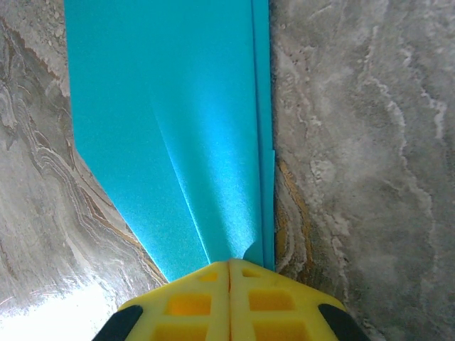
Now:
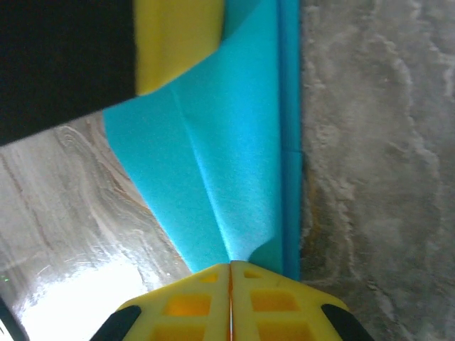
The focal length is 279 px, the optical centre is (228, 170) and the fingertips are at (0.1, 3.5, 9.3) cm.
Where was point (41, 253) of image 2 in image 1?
[3, 283]
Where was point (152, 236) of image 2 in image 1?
[134, 267]
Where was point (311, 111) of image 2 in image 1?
[305, 146]
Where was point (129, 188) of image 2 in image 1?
[111, 216]
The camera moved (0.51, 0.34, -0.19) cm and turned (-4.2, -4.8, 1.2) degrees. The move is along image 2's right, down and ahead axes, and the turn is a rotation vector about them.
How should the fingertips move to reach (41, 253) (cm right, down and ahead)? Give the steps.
Same point in image 1: (3, 283)
Lens distortion: small
Corrected for the turn = (3, 283) rotated by (4.2, 4.8, -1.2) degrees = (46, 258)
Shift in x = 46 - 41 = 5 px, too small to triangulate
Depth by eye ~ 22.1 cm
Right of the camera ~ -15.0 cm
Down from the camera ~ 6.6 cm
Offset = (right, down, depth) - fingertips = (-15.0, 6.6, 22.1) - (0.1, 3.5, 9.3) = (-15.1, 3.1, 12.8) cm
Between the fingers? no
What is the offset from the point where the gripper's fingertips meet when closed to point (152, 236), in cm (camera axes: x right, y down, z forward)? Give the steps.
Same point in image 1: (134, 267)
Lens distortion: small, but the point shifts too little to triangulate reliably
Depth by eye ~ 13.0 cm
Right of the camera = (x - centre x) * depth / focal length = (152 - 228) * 13.0 / 279 = -3.5 cm
Down from the camera = (y - centre y) * depth / focal length = (236 - 170) * 13.0 / 279 = 3.1 cm
Offset = (right, down, depth) - fingertips = (-3.5, 3.1, 13.0) - (0.1, 3.5, 9.3) = (-3.6, -0.4, 3.7) cm
Between the fingers? no
